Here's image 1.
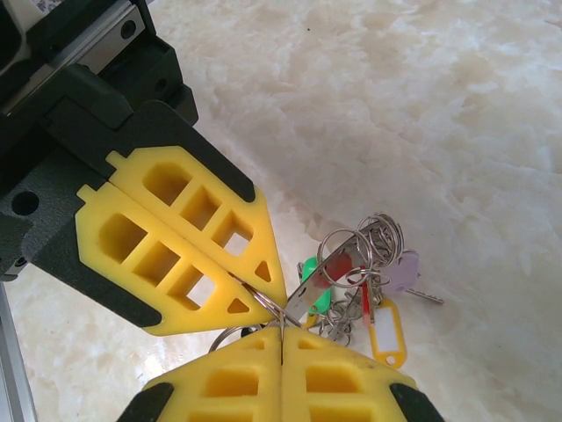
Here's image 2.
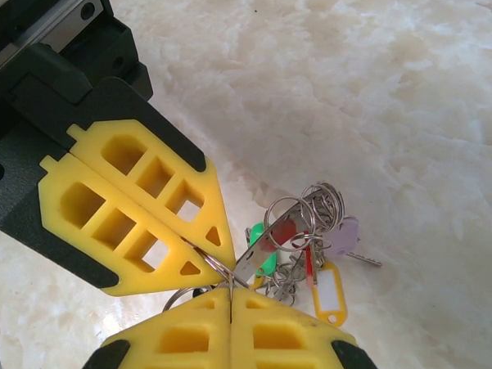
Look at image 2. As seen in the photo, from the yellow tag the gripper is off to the left.
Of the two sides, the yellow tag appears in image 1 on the right.
